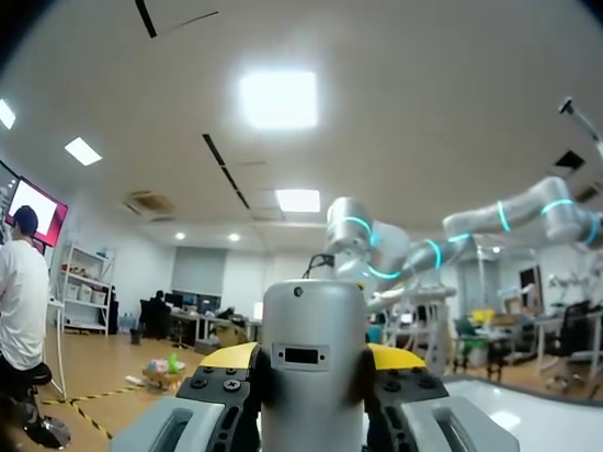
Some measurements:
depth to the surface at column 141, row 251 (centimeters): 450.7
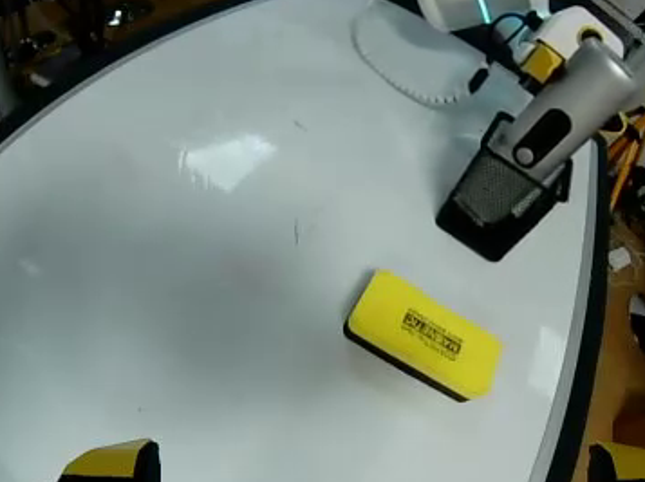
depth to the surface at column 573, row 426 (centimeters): 24.8
